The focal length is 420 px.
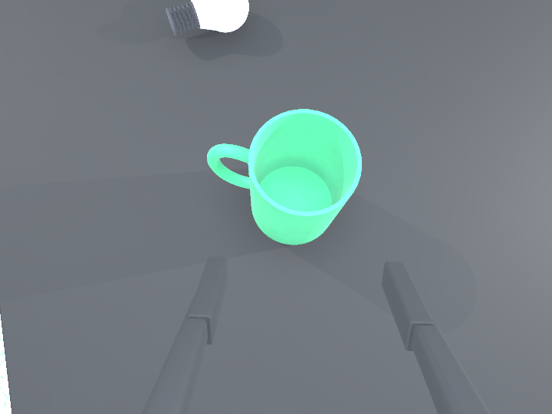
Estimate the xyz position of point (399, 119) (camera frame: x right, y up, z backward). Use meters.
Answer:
(0.124, 0.088, -0.416)

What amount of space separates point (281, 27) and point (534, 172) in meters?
0.293

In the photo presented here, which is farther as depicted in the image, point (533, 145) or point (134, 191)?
point (533, 145)

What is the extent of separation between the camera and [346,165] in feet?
1.041

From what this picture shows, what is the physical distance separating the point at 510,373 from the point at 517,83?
284 millimetres

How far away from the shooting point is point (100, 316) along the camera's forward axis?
35.6 cm

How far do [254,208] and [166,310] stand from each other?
120mm

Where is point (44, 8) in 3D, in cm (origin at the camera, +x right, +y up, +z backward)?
(-24.1, 20.7, -43.4)

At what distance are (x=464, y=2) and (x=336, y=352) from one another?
393 millimetres

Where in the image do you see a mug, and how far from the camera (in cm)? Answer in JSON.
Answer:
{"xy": [295, 173], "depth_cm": 39.2}

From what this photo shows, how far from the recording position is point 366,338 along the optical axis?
36.0 cm

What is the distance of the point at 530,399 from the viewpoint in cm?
35.2

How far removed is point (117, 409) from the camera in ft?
1.109

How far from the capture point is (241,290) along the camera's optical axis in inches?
14.42

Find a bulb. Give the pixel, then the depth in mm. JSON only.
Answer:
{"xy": [208, 15], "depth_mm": 398}

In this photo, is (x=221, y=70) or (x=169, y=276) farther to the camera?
(x=221, y=70)

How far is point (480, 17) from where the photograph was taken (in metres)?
0.451

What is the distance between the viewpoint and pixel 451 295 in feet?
1.221

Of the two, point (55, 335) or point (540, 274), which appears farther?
point (540, 274)
